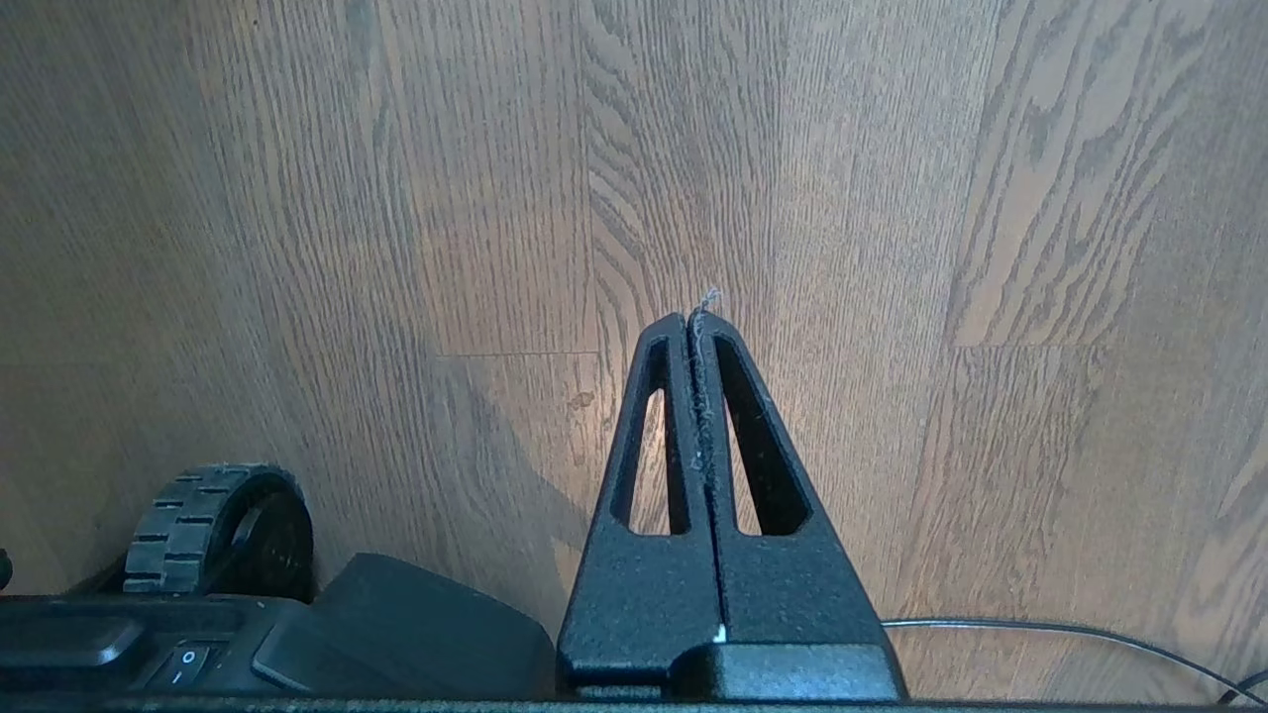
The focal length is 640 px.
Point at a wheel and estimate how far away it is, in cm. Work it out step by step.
Position in the image: (222, 541)
Endpoints: (138, 525), (311, 534)
Apparent size = √((311 - 138)² + (534 - 525)²) = 173 px
Actual size ≈ 12.1 cm
Distance = focal length · actual size / apparent size = 640 · 12.1 / 173 = 44.8 cm
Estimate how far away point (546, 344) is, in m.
0.470
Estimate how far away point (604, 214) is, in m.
0.430
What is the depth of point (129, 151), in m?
0.425
